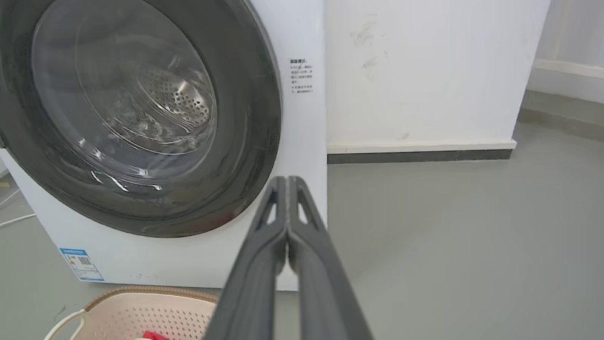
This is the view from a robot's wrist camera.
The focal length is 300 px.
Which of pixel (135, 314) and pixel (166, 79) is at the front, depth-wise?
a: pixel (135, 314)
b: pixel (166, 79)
b

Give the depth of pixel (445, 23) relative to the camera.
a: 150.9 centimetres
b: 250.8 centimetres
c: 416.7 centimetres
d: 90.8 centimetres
d

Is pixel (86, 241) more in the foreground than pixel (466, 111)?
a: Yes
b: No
a

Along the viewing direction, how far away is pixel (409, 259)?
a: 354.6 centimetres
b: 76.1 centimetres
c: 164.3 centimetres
b

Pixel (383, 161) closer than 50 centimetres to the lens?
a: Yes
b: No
b

